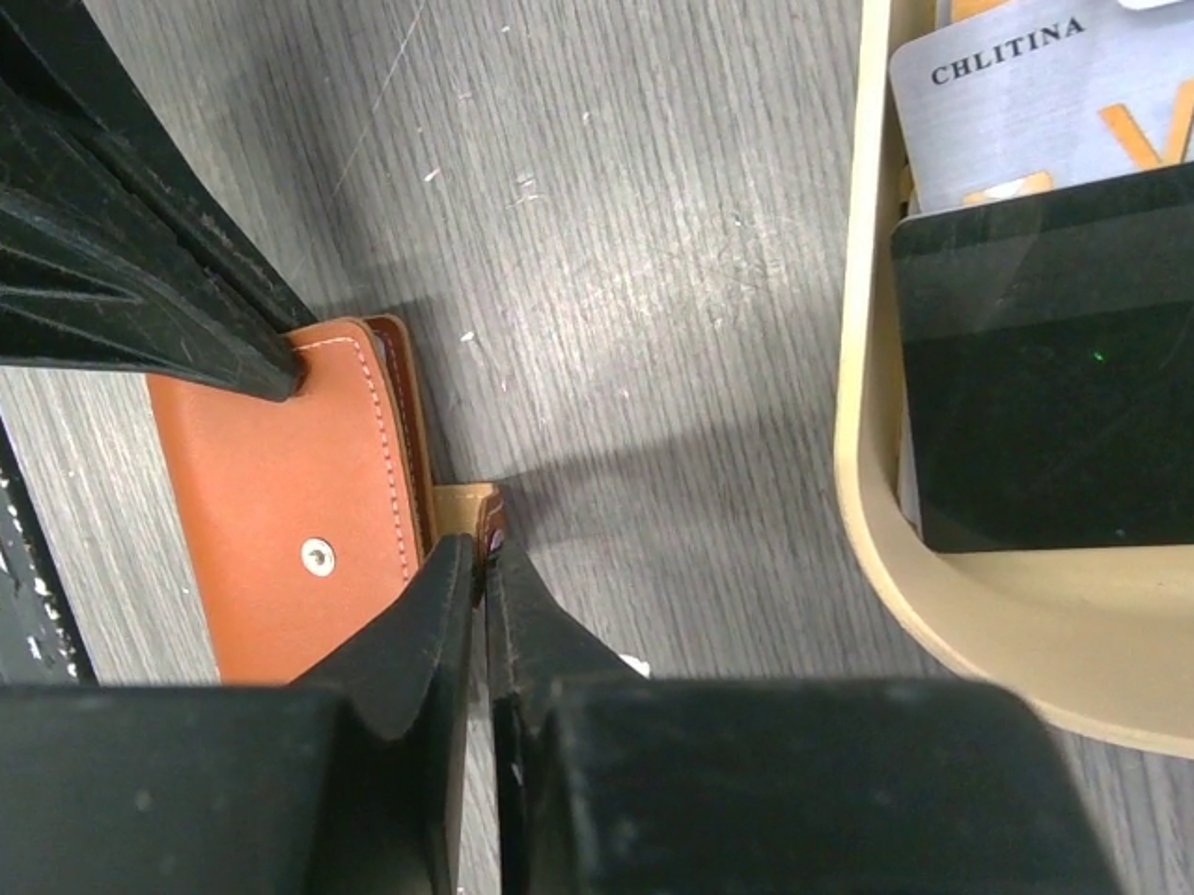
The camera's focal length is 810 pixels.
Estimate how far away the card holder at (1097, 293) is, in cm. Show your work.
Physical size: about 5.3 cm
Edges: (1091, 184), (1107, 545)
Size in pixels = sqrt((1107 - 1091)^2 + (545 - 184)^2) = 361 px
Depth = focal length * physical size / size in pixels = 810 * 5.3 / 361 = 11.9 cm
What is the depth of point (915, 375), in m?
0.12
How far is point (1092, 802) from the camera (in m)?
0.14
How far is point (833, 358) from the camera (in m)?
0.15
